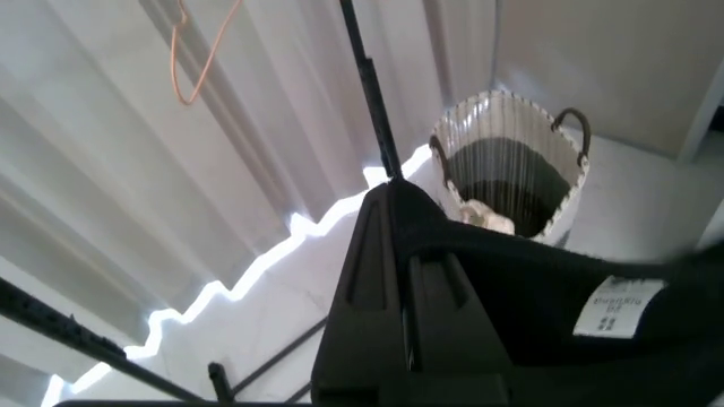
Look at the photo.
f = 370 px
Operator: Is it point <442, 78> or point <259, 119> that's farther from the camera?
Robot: point <442, 78>
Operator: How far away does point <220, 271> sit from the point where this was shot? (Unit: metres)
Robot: ~1.27 m
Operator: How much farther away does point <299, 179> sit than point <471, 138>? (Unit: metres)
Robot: ~0.19 m
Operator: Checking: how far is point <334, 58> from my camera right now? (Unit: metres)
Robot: ~1.15 m
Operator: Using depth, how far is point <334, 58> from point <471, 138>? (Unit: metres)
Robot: ~0.49 m
